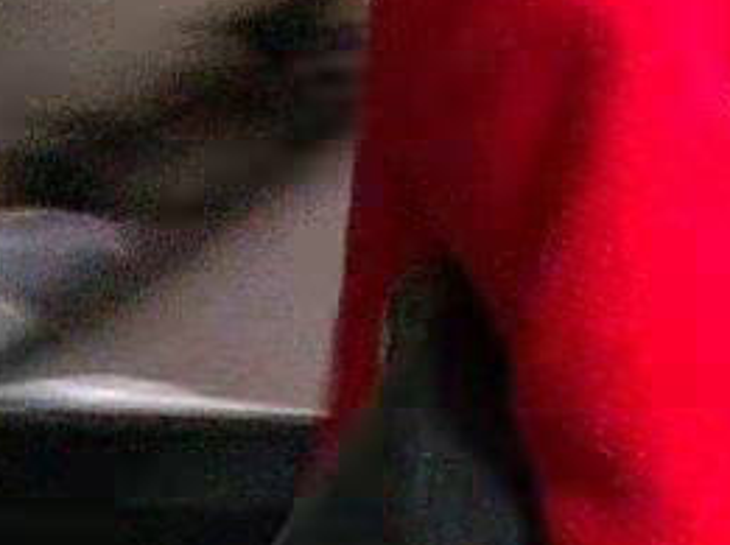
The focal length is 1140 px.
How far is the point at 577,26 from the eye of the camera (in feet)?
0.213

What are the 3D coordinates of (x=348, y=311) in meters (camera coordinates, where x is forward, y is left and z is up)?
(0.100, 0.001, -0.003)

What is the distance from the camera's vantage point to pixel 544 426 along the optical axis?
0.194 feet

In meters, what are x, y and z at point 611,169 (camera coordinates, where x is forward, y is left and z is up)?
(0.060, -0.013, 0.006)

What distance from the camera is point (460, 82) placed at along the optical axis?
75 millimetres

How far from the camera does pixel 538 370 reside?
6.0cm

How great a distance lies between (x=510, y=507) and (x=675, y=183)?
0.062 ft

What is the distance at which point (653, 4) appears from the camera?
64mm

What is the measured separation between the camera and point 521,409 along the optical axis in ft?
0.200

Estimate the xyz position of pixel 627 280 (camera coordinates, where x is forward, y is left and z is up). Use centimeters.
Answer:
(5.8, -1.4, 0.0)

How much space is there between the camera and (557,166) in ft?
0.209

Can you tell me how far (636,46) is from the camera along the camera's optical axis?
0.063 metres

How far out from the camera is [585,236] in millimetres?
60
